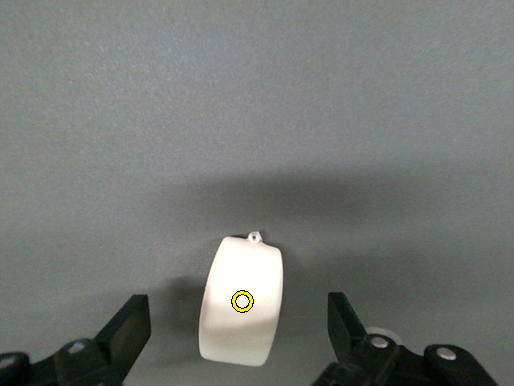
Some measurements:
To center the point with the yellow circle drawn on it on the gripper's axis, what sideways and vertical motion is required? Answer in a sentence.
The in-plane displacement between the gripper axis and the point with the yellow circle drawn on it amounts to 0.3 centimetres right and 1.5 centimetres up.

